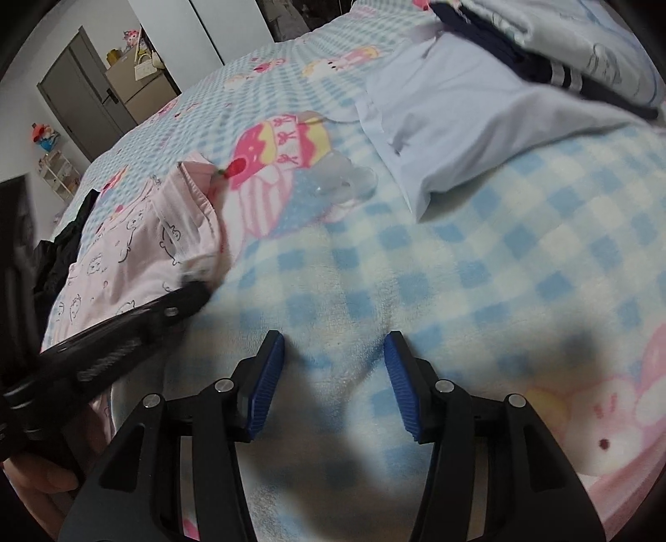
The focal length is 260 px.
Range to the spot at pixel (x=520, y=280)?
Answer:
Close to 0.089 m.
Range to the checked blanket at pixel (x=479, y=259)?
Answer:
Close to 0.108 m.
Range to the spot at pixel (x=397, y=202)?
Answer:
Close to 0.140 m.
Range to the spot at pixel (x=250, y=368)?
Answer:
Close to 0.083 m.
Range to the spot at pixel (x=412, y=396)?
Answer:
Close to 0.069 m.
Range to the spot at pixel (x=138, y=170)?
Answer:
Close to 0.429 m.
